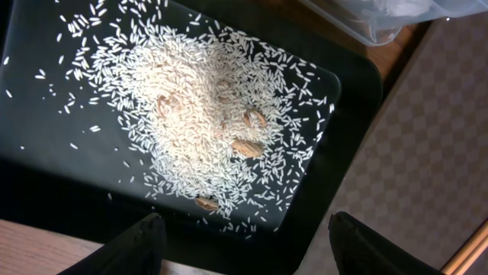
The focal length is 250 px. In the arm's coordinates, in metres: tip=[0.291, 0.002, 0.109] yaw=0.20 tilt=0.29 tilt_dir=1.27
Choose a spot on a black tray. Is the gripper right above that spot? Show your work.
Black tray: pixel (63, 205)
Where the gripper would land: (226, 150)
Offset right in the image ≈ -0.124 m
Offset up in the image ≈ -0.037 m
Image right, in the arm's axes = (cos(yaw), sin(yaw)) = (cos(0.20), sin(0.20)) = (0.980, 0.199)
Image up, in the arm's axes = (-sin(yaw), cos(yaw)) = (-0.199, 0.980)
Move = offset right × image right + offset up × image up = -0.124 × (0.980, 0.199) + (-0.037) × (-0.199, 0.980) = (-0.114, -0.061) m
New position = tip + move = (0.291, 0.002) + (-0.114, -0.061) = (0.177, -0.059) m
Length of the move = √((-0.114)² + (-0.061)²) = 0.129 m
Lined up (within 0.02 m)? 0.129 ≥ 0.02, so no
